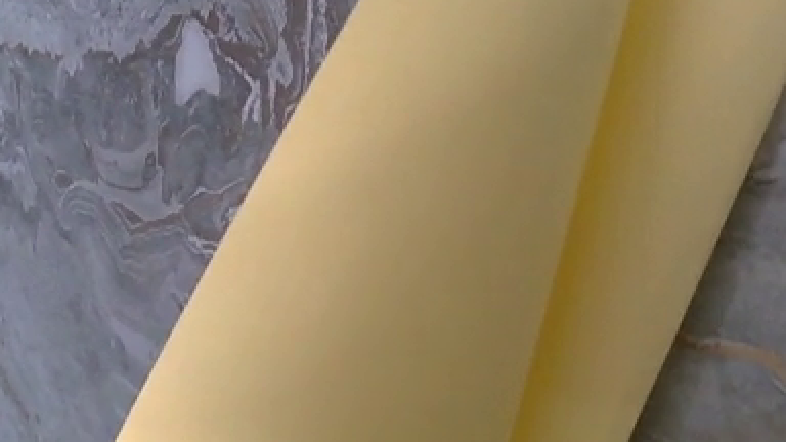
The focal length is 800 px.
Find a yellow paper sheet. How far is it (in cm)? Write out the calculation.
Pixel: (391, 402)
Opposite edges: (259, 181), (659, 361)
Size in the image = sqrt((659 - 259)**2 + (361 - 181)**2) = 439 px
Real size ~ 5.2 cm
Distance = focal length * real size / size in the image = 800 * 5.2 / 439 = 9.5 cm
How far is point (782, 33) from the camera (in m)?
0.08
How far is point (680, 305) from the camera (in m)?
0.09
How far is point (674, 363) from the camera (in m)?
0.09
